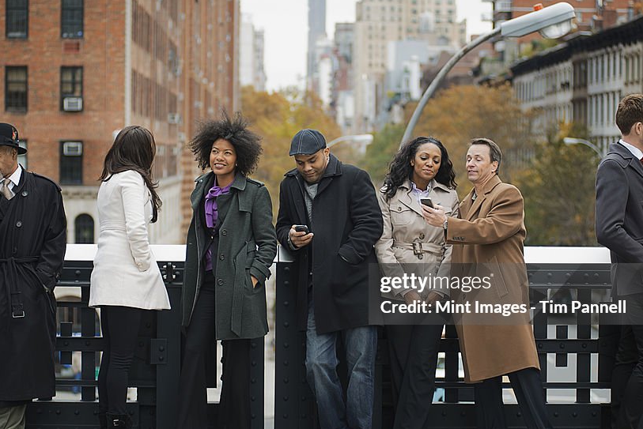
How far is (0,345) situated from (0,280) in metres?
0.43

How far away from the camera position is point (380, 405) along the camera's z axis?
7.91 m

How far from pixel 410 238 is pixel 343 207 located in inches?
19.6

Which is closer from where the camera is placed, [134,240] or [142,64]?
[134,240]

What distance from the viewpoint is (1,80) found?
44.0 metres

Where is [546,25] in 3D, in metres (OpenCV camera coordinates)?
(3.04, -2.55, 15.25)

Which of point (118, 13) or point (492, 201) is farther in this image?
point (118, 13)

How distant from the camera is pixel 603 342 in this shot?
26.2ft

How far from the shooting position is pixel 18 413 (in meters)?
7.52

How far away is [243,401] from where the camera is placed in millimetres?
7637

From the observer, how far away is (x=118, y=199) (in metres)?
7.42

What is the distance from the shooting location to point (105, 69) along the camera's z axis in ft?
146

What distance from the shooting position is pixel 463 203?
7796 mm

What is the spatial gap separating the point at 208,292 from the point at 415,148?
67.5 inches

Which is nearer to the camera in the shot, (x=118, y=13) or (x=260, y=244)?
(x=260, y=244)

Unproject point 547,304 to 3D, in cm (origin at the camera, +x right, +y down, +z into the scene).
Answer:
(161, 64, 806)

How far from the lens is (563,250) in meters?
8.39

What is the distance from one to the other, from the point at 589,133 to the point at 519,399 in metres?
63.9

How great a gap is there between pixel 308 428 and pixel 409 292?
1.32 meters

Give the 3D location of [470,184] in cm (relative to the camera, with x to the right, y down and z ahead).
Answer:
(858, -174, 6526)

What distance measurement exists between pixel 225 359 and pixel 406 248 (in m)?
1.45
